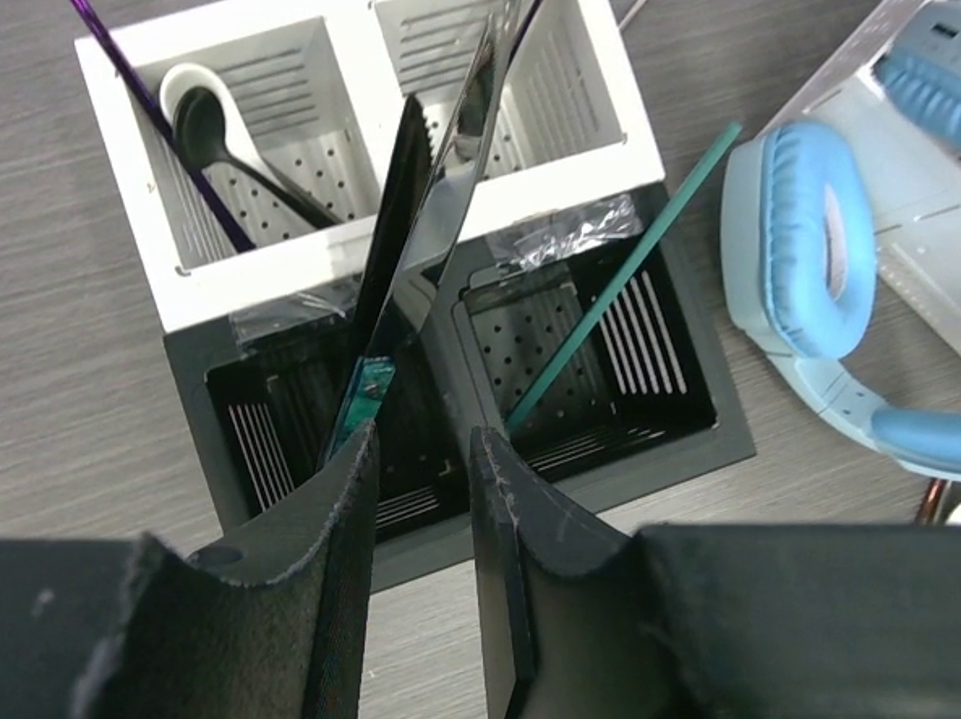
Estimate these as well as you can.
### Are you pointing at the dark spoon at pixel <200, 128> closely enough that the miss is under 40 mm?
No

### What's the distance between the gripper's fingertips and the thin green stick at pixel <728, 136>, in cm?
13.9

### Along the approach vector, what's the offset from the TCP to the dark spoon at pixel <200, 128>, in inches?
5.4

